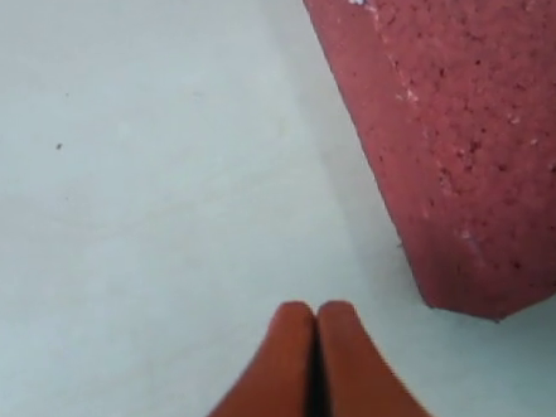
Tell me the gap between the fingertips and the brick at (x=518, y=56). Tell me briefly.
roughly 9.3 cm

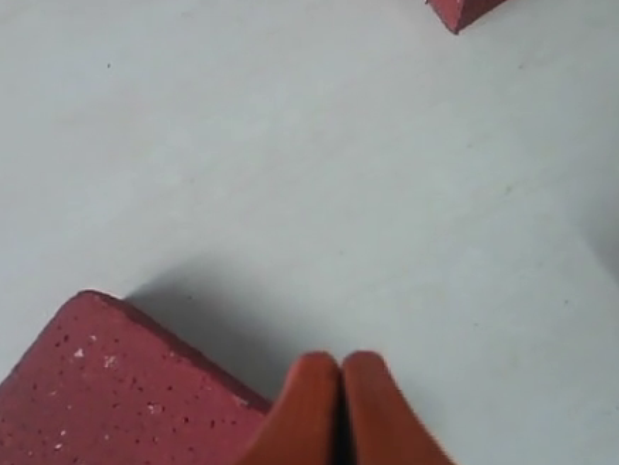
Tell me the gap between the fingertips and the brick at (x=112, y=427). Tell me briefly.
roughly 15.2 cm

